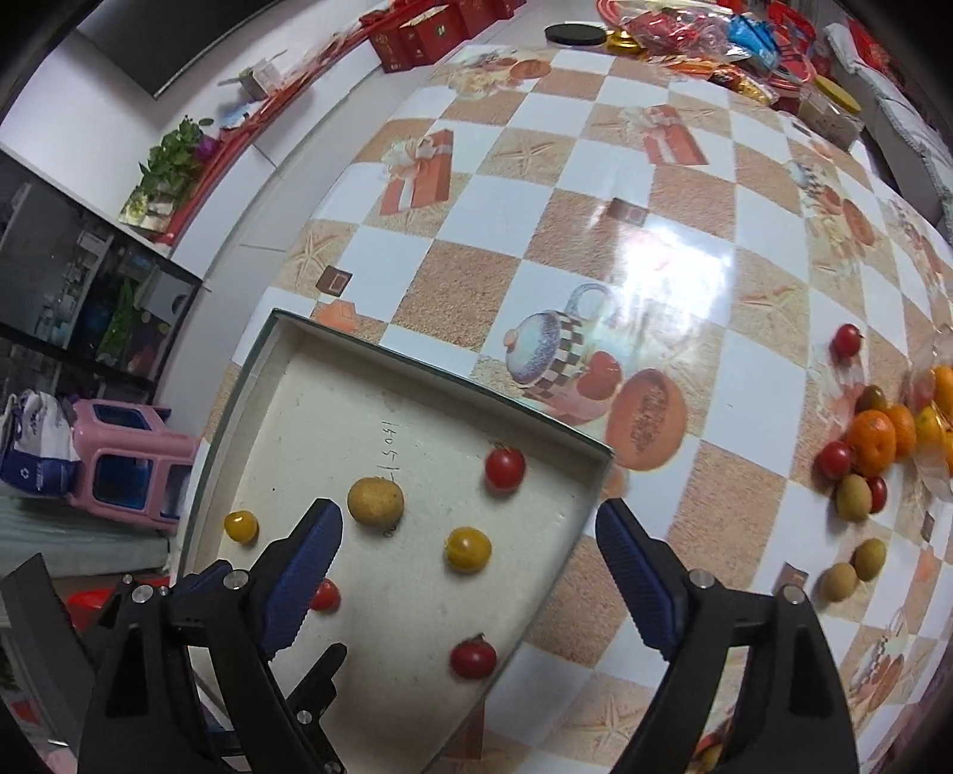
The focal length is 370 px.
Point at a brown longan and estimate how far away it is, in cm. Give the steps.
Pixel: (374, 499)
Opposite edges: (348, 492), (404, 513)
Size in the image = sqrt((404 - 348)^2 + (513 - 492)^2) = 60 px
True size ≈ 2.8 cm
Depth = focal length * true size / size in the image = 370 * 2.8 / 60 = 17.3 cm
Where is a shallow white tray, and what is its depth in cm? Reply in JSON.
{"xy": [416, 371], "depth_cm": 17.9}
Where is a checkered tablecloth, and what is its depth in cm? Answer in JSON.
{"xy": [536, 226], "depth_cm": 20.7}
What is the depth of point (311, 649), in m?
0.178
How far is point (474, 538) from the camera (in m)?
0.157
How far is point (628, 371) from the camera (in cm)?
17.5
